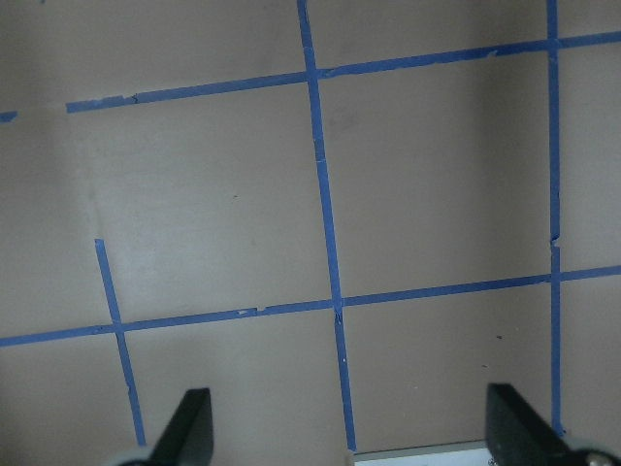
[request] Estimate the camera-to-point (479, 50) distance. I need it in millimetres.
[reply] 441mm
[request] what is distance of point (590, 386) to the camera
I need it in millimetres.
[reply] 516mm
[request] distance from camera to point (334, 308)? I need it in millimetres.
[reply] 498mm
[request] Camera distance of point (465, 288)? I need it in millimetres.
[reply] 492mm
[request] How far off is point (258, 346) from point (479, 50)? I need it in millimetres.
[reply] 385mm
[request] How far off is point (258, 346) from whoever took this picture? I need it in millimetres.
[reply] 508mm
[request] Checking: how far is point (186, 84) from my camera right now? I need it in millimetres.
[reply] 450mm
